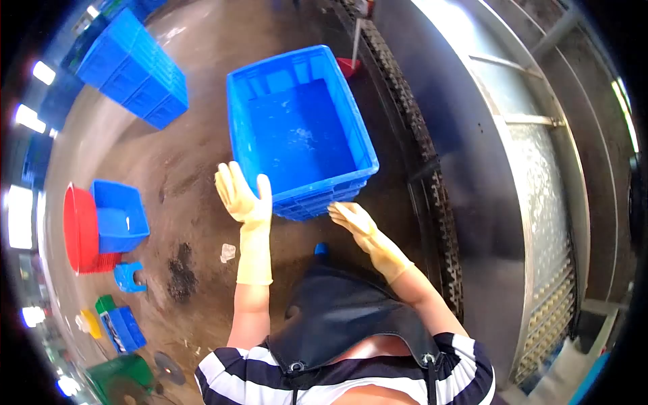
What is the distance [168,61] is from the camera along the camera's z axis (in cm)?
129.4

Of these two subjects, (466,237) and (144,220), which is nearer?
(466,237)

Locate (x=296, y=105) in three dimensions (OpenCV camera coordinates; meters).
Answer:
(-0.113, -0.377, 0.732)

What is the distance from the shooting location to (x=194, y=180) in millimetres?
1461

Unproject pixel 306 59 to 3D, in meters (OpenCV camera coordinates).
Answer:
(-0.072, -0.524, 0.621)

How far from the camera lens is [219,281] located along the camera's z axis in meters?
1.380

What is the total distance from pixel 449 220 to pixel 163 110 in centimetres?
246.2

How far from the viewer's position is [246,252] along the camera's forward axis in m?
0.440

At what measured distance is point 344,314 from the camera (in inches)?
10.89

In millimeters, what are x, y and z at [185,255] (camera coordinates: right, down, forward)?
(-1162, 419, 1411)

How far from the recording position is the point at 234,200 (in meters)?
0.437

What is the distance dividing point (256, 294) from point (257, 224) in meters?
0.161

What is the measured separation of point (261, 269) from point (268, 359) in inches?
9.80

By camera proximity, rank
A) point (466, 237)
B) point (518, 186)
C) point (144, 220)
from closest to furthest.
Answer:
1. point (518, 186)
2. point (466, 237)
3. point (144, 220)

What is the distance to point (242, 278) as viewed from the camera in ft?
1.394

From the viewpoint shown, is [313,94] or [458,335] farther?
[313,94]

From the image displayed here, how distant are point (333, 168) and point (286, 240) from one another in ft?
2.966

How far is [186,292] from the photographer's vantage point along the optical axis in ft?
4.535

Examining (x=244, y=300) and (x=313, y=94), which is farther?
(x=313, y=94)

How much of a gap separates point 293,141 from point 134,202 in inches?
82.02

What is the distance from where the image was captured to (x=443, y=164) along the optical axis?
32.28 inches

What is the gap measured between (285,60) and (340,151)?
1.260ft

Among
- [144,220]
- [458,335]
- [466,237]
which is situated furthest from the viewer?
[144,220]
